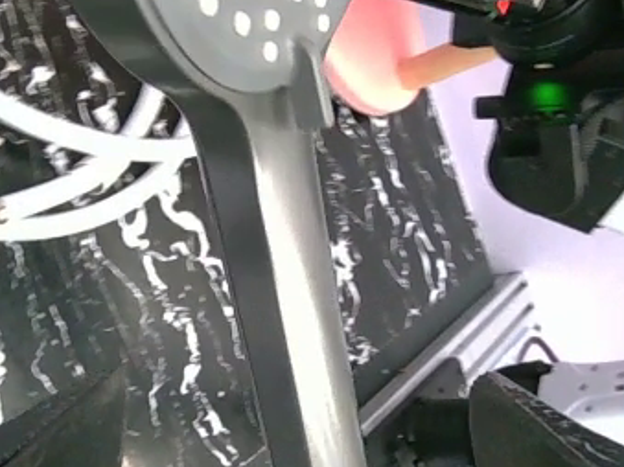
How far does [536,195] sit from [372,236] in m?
0.337

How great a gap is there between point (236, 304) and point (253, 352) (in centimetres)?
1.4

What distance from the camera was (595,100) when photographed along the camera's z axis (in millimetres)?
305

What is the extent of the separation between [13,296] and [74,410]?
314mm

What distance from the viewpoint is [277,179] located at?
0.503ft

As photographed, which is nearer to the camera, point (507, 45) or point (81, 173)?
point (507, 45)

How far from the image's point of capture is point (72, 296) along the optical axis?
1.392ft

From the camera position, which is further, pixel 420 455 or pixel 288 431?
pixel 420 455

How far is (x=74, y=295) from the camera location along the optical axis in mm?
426

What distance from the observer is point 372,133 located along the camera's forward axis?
2.289ft

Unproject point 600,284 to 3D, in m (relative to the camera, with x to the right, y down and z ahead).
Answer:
(0.339, 0.060, 0.840)

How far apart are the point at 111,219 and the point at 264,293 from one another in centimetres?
30.3

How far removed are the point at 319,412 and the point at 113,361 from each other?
0.945 ft

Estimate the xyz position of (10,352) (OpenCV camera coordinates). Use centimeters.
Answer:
(-16.6, 6.5, 38.8)

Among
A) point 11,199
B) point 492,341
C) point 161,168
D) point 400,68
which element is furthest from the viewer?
point 492,341

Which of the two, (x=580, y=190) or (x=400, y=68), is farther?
(x=400, y=68)

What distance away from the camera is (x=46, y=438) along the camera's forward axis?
0.325ft

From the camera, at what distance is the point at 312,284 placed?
0.555 ft

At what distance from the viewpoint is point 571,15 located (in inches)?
10.91

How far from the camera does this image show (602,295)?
2.767ft

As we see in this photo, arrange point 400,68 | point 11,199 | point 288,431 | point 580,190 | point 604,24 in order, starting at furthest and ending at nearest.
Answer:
point 400,68
point 11,199
point 580,190
point 604,24
point 288,431

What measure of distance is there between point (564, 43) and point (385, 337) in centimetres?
39.8

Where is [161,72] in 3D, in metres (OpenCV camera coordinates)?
(-0.023, -0.025, 0.112)
